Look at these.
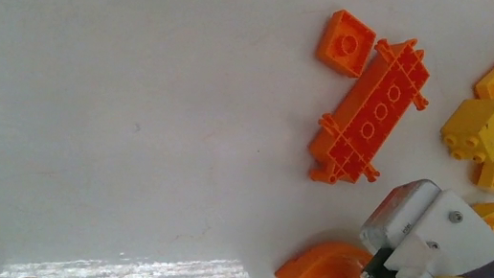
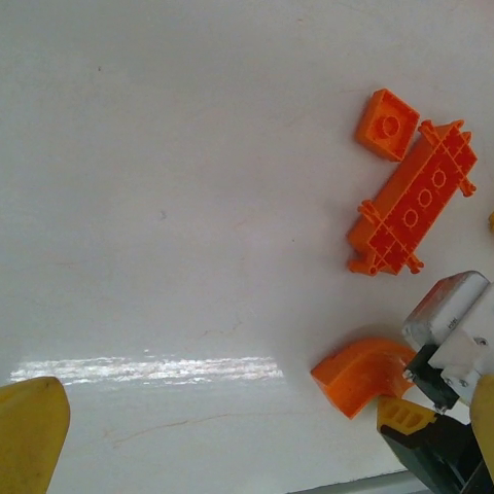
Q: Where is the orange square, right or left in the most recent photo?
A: right
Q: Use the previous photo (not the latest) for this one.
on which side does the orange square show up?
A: right
